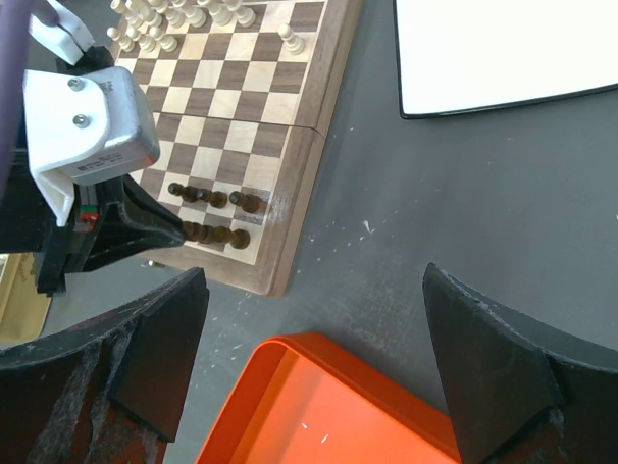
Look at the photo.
Along the image's vertical axis, the board located at (243,107) is displaced from the orange tray located at (307,403) in this direction: up.
From the camera's view, the board located at (243,107) is located, with respect to the hand, on the left.
The correct sideways move for the gripper to avoid the orange tray located at (307,403) is to the right.
